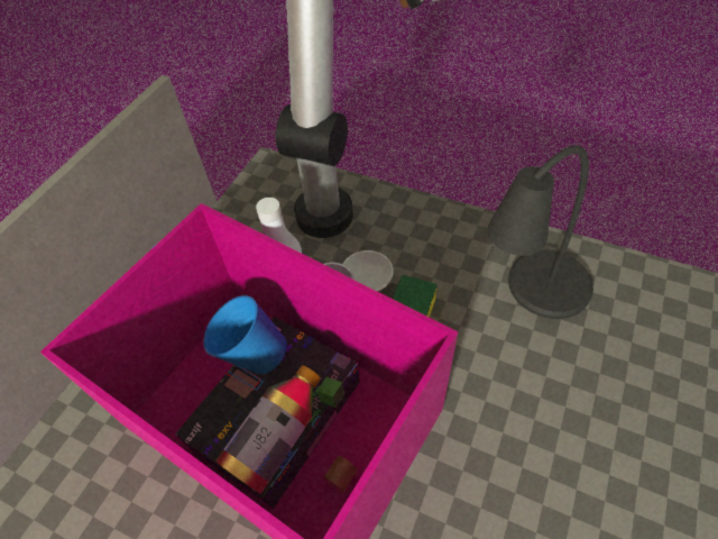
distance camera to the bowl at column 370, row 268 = 35.3 inches
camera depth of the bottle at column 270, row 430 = 24.0 inches
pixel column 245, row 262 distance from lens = 29.5 inches
